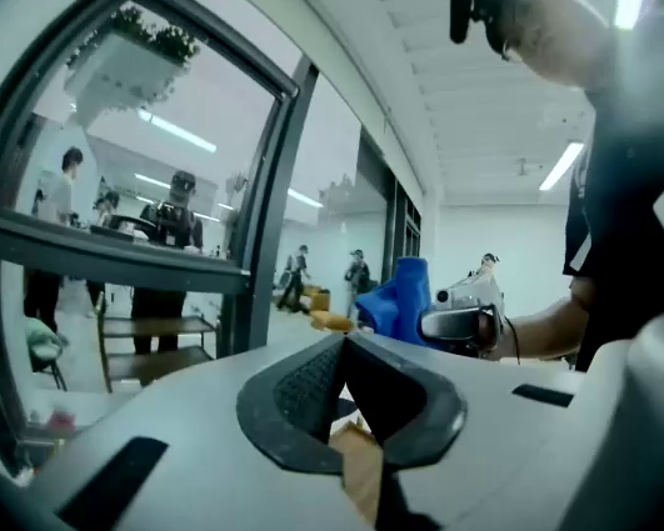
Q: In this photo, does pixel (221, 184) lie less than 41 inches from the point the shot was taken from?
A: Yes
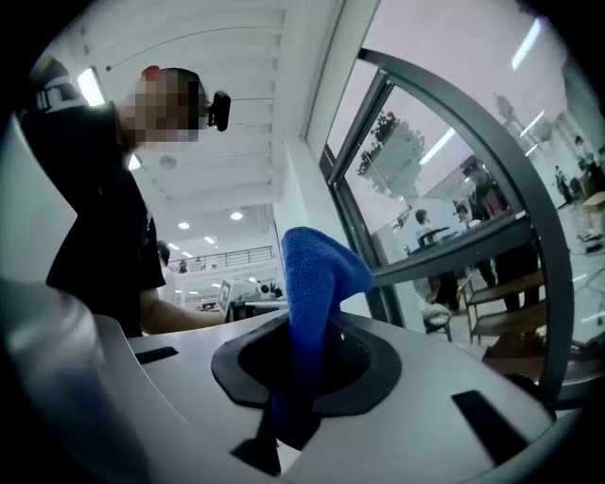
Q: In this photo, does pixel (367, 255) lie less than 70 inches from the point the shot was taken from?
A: Yes
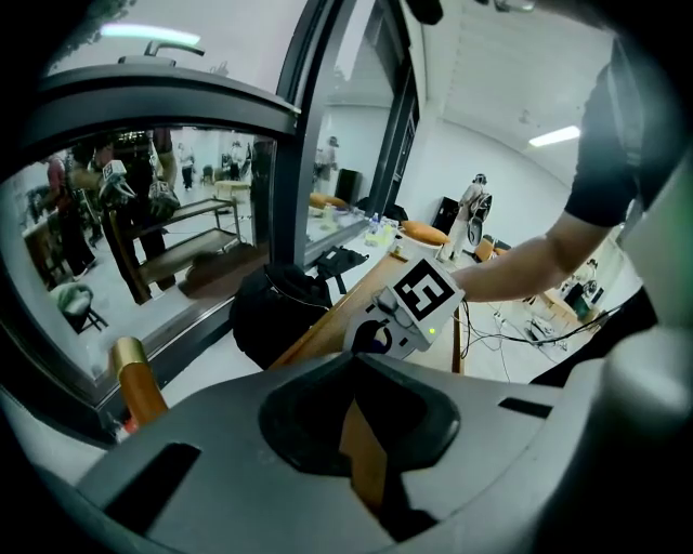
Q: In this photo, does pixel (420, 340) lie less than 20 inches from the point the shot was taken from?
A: Yes
